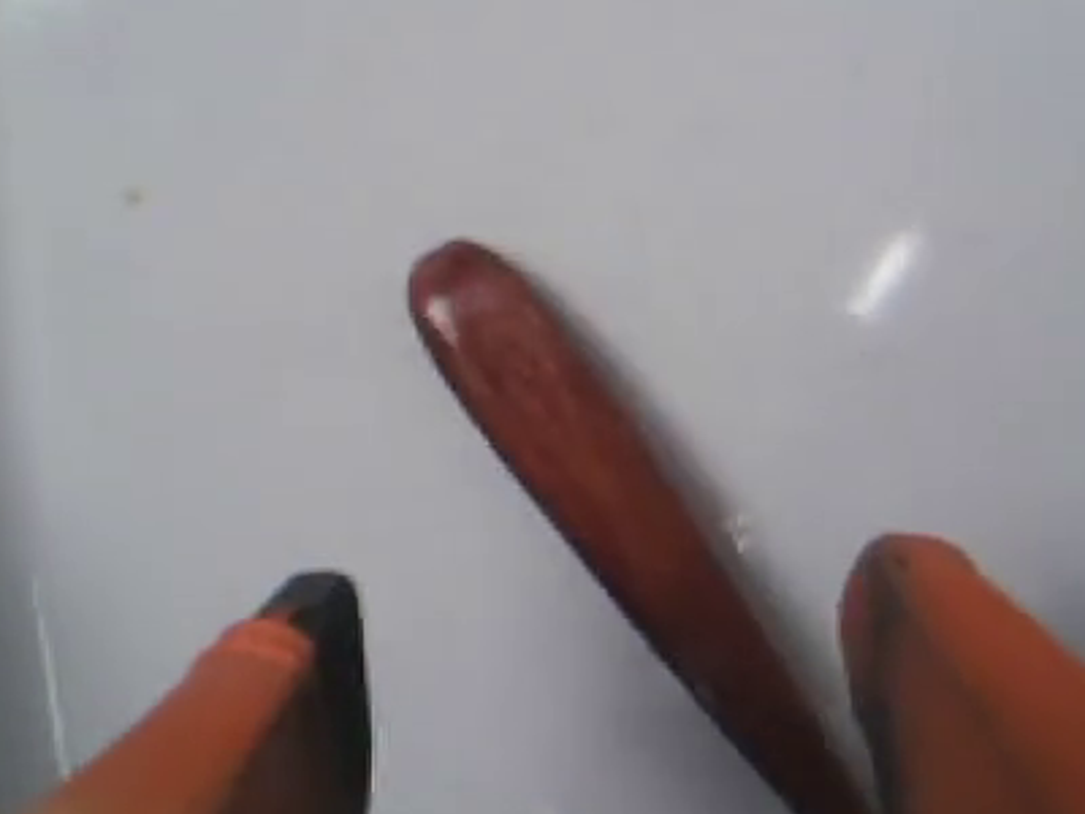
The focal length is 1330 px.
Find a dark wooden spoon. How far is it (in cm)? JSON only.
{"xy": [503, 345], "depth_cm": 15.0}
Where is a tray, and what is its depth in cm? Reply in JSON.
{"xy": [972, 88], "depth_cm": 15.0}
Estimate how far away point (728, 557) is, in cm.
16.2
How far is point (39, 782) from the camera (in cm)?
16.9
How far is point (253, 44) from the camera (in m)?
0.15
